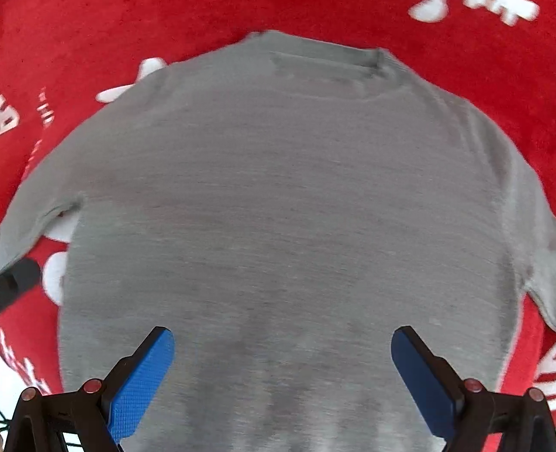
What is the range offset of point (148,234) behind point (392,425)? Answer: 6.2 cm.
Does the gap between the lens and point (461,107) exceed 10 cm? Write 1 for yes and 0 for no. Answer: 1
What's the depth of point (143,271) in this frame? Answer: 18.2 cm.
In three-dimensional space, how far apart are point (148,234) and point (131,361)? Answer: 13.4 cm.
